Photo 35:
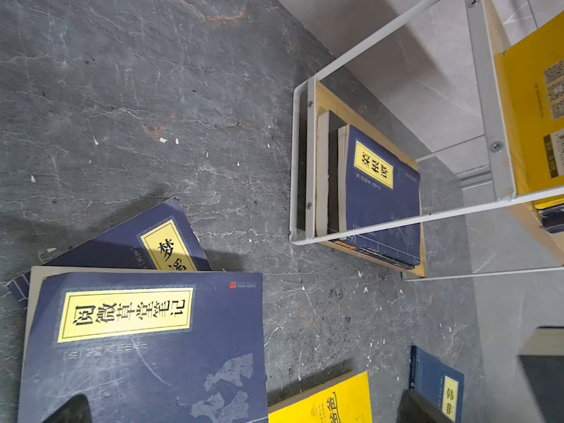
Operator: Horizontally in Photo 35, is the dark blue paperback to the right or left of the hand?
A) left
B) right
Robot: A
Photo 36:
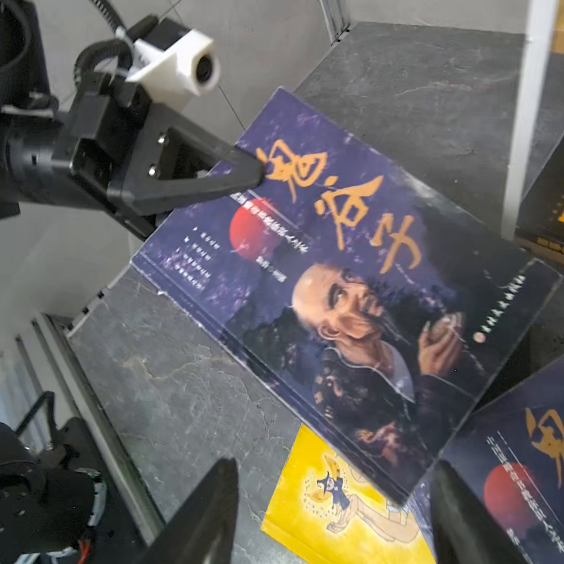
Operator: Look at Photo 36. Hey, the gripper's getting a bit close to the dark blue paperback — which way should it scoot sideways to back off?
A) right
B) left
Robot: B
